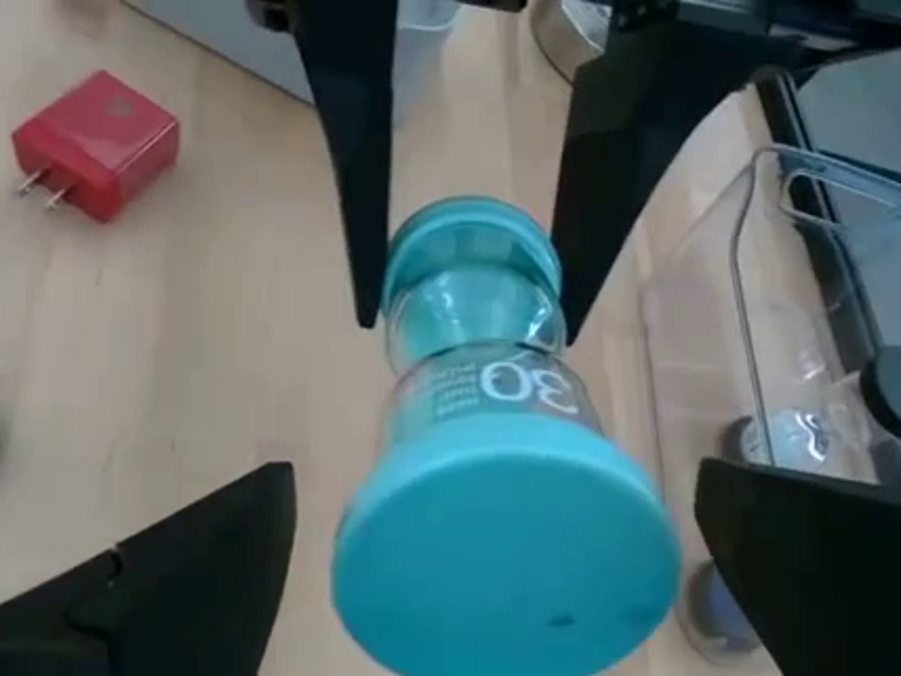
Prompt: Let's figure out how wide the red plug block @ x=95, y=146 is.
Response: 0.060 m

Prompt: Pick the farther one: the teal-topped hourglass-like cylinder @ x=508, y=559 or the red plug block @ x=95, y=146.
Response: The red plug block

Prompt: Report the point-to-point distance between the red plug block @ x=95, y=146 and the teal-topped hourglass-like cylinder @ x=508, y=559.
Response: 0.296 m

